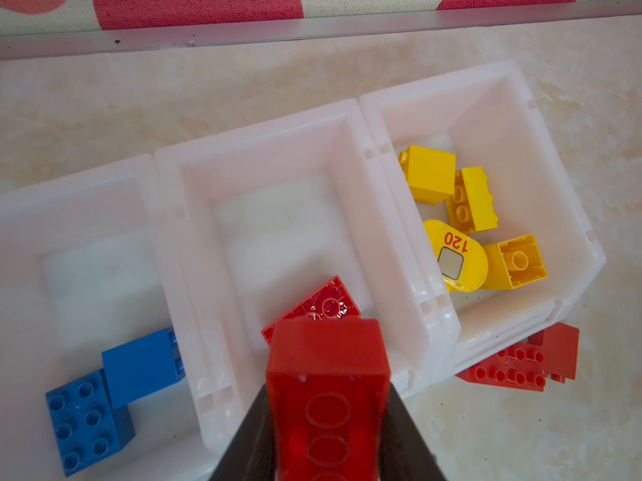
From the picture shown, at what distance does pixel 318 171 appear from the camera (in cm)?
24.1

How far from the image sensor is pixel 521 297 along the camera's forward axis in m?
0.225

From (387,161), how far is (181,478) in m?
0.200

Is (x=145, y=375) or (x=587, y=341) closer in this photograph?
(x=145, y=375)

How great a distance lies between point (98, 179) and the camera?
0.153 metres

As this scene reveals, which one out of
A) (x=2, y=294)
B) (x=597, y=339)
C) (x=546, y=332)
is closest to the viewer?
(x=2, y=294)

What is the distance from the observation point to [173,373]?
7.31 inches

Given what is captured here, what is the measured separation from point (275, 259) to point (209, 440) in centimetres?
11.5

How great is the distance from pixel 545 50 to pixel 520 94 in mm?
169

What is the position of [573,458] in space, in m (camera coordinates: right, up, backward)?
(0.201, -0.162, -0.241)

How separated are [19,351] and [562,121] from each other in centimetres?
45.6

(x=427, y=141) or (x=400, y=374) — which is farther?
(x=427, y=141)

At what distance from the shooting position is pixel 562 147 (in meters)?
0.277

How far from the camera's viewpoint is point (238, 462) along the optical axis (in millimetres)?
66

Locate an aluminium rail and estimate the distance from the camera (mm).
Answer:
(321, 28), 285 mm

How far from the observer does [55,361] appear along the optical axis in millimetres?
204

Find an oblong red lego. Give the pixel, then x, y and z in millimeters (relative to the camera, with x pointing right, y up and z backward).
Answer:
[327,366], at (2, -29, -75)

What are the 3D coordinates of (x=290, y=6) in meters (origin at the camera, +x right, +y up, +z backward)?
(-0.029, 0.210, -0.278)

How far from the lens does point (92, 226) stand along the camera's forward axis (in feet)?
0.638
